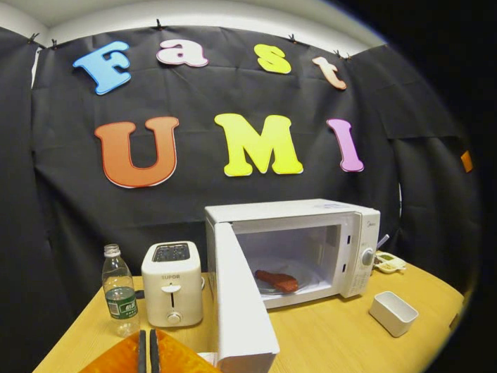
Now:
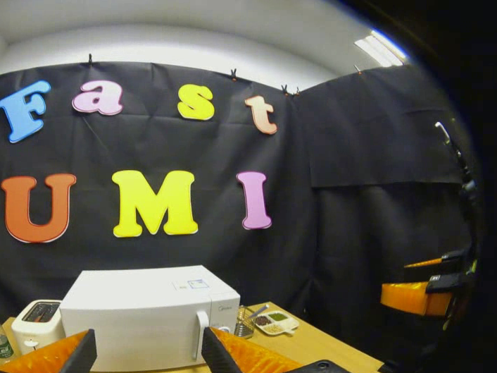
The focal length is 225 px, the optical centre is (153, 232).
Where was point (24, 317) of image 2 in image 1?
[153, 259]
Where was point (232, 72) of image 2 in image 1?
[291, 37]
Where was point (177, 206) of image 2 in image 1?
[281, 147]
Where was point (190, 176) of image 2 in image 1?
[287, 120]
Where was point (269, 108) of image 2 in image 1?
[333, 68]
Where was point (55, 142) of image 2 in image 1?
[147, 91]
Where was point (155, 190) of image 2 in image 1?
[258, 132]
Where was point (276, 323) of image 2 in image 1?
[387, 262]
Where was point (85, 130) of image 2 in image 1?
[177, 79]
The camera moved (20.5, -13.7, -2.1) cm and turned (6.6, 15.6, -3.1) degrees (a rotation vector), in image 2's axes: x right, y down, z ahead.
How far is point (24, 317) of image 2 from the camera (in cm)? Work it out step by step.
In image 1: (153, 259)
Lens distortion: too large to triangulate
Estimated depth ≈ 47.1 cm
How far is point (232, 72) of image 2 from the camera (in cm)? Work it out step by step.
In image 1: (291, 37)
Lens distortion: too large to triangulate
Estimated depth ≈ 91.6 cm
